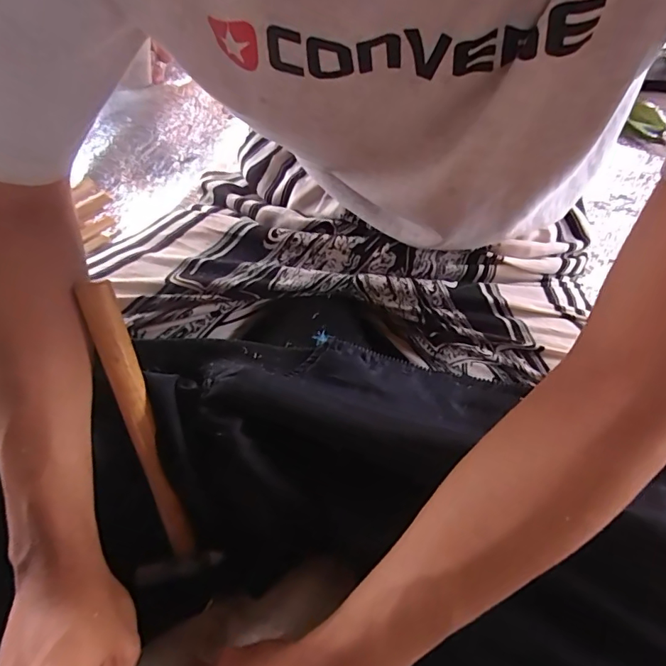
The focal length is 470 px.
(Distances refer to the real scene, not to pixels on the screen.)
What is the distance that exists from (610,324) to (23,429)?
0.360 m

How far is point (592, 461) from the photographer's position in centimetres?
24.0

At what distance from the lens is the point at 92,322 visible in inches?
13.31

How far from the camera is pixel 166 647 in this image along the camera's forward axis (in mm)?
386

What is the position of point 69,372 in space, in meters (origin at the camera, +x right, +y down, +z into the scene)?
(-0.186, 0.028, 0.329)

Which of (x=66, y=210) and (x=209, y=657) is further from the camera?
(x=209, y=657)

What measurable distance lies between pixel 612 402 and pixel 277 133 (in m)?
0.257

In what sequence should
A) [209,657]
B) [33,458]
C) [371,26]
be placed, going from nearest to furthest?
[371,26], [33,458], [209,657]

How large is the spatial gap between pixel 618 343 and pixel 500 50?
15.4 cm

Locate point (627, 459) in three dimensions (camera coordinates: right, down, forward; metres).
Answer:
(0.148, 0.064, 0.236)

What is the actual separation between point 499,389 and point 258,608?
276 mm

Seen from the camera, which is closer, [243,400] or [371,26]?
[371,26]

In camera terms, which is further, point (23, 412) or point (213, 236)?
point (213, 236)

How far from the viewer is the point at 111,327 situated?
341mm

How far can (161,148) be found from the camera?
70.7 cm

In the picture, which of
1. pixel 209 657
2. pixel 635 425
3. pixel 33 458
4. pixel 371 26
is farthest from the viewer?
pixel 209 657

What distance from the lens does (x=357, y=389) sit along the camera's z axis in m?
0.378

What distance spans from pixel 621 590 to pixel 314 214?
13.73 inches

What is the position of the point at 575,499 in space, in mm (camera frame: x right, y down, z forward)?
(125, 86, 240)

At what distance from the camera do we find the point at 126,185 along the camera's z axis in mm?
677

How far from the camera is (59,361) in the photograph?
1.061 feet

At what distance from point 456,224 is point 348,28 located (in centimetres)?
14.4

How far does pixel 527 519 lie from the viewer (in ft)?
0.820
